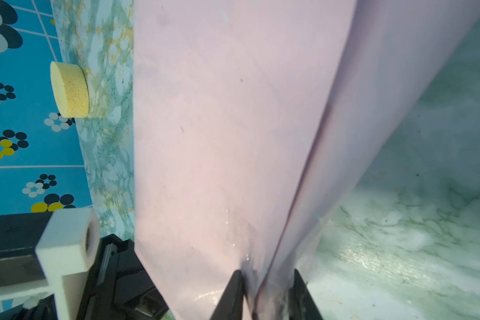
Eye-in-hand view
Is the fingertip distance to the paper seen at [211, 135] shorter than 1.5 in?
No.
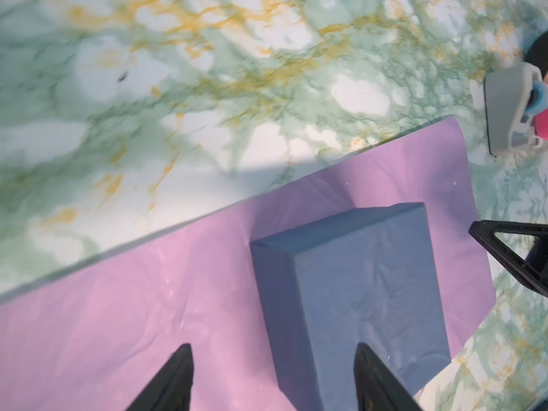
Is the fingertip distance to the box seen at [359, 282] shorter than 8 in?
Yes.
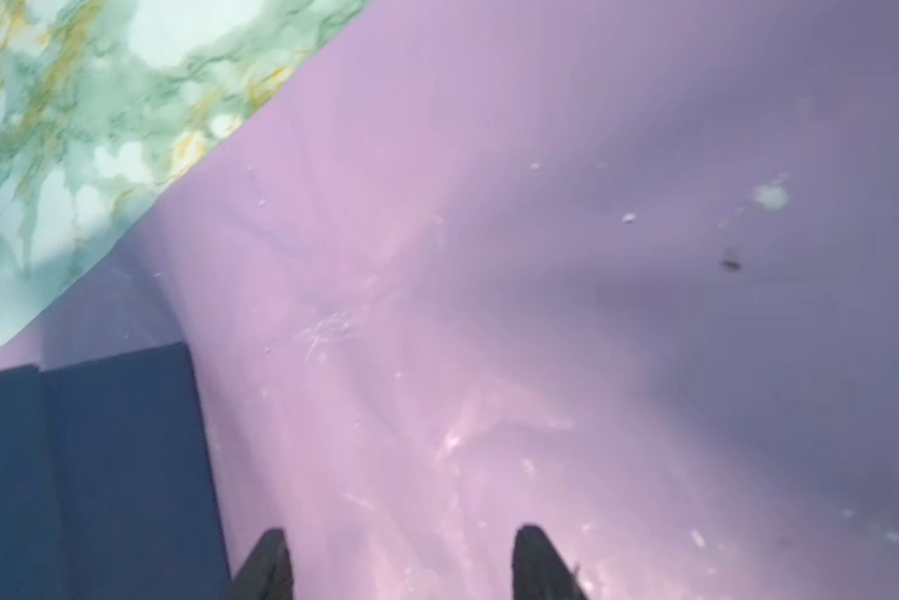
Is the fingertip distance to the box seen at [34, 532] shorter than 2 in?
No.
